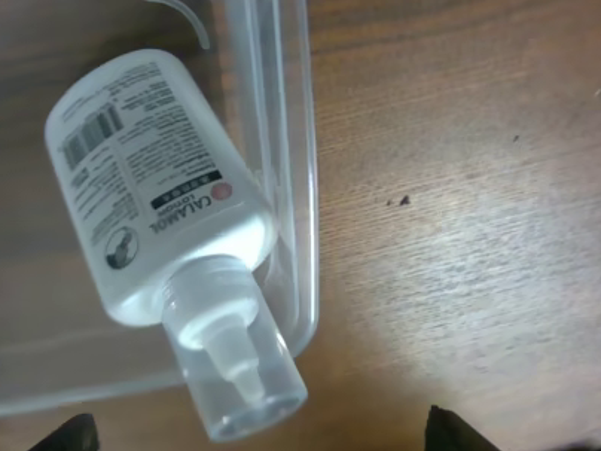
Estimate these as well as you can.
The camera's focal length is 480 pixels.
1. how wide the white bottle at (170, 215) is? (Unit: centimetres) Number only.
5.9
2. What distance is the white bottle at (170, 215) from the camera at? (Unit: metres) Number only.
0.144
